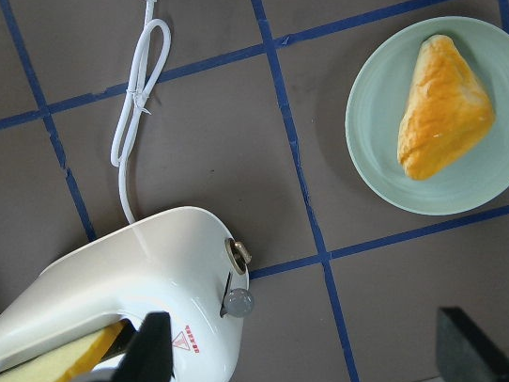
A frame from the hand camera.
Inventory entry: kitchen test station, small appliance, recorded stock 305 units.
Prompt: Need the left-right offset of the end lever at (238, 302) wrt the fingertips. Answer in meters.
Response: left 0.037

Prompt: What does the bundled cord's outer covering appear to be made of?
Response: The outer covering of the cord appears to be made of plastic or rubber.

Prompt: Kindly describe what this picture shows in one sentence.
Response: The picture shows a white toaster with bread in its slot and a tied white cord, beside a pale plate bearing a golden-brown pastry, on a grey surface crossed by dark blue lines.

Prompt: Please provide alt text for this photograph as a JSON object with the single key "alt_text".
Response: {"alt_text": "A white toaster with a bundled cord and a pale plate holding a golden pastry on a grey surface marked with blue lines, viewed from above."}

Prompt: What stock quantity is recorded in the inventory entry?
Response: The recorded stock quantity is 305 units.

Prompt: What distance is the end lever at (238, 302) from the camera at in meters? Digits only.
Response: 0.349

